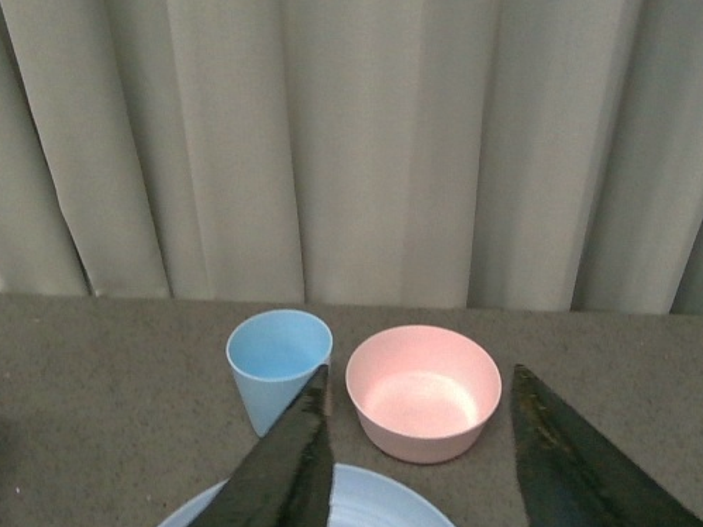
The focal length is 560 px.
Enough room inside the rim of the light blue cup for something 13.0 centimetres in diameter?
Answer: No.
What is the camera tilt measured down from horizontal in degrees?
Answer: 33 deg.
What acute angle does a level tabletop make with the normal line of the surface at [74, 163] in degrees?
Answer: 7 deg.
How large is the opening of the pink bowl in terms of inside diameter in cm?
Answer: 11.2 centimetres.
